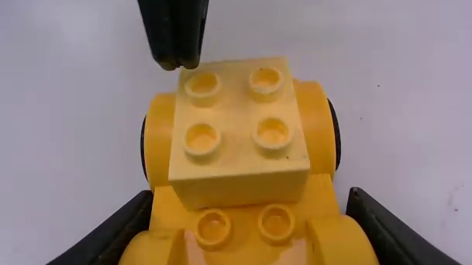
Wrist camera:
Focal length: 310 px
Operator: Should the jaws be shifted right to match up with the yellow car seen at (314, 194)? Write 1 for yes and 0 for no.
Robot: 1
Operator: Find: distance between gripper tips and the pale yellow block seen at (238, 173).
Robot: 2.9 cm
